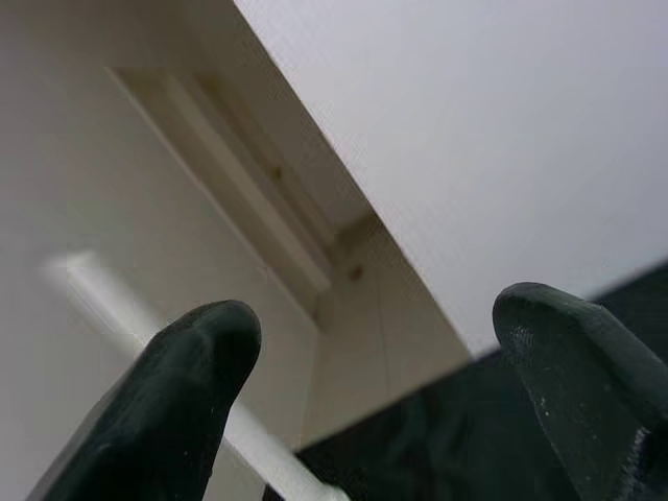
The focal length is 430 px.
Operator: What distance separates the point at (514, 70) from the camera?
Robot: About 0.466 m
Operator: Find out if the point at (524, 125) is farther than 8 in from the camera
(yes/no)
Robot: Yes
